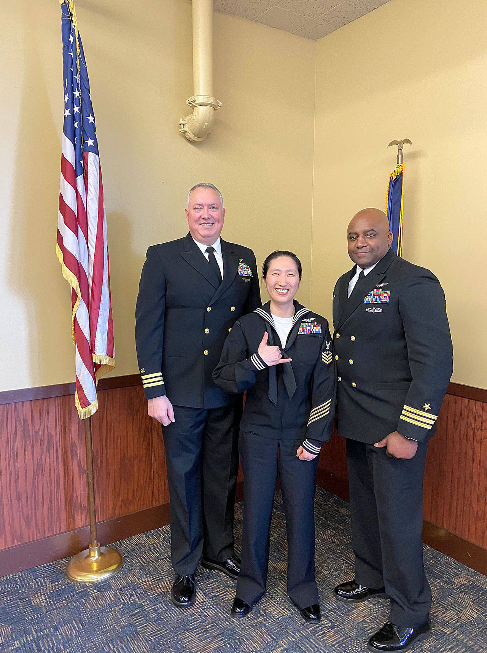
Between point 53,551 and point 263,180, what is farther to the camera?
point 263,180

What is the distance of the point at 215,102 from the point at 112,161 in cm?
65

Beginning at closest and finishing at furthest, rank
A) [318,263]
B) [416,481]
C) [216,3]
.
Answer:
[416,481]
[216,3]
[318,263]

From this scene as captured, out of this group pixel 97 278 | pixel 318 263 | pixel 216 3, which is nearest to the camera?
pixel 97 278

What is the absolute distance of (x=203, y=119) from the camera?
8.95ft

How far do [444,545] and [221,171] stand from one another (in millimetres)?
2474

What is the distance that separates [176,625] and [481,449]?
5.41ft

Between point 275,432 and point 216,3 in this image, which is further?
point 216,3

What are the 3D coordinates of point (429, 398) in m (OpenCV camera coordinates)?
(0.68, 0.26, 1.82)

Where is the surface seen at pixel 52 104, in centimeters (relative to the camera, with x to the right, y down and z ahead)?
(-94, -109, 244)

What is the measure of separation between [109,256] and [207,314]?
0.78 m

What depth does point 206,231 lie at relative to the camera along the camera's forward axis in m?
2.23

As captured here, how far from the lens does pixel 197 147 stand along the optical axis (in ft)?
9.67

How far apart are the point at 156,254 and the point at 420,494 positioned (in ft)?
4.96

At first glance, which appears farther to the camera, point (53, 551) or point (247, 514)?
point (53, 551)

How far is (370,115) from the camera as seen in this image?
3031mm

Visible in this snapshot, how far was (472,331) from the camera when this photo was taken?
251cm

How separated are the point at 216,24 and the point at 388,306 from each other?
2110 mm

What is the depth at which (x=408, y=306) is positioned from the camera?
191cm

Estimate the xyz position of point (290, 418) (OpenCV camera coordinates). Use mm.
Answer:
(195, 387, 2086)

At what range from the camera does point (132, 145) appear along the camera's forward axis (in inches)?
107

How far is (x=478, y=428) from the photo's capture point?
98.0 inches

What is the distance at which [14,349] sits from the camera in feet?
7.98
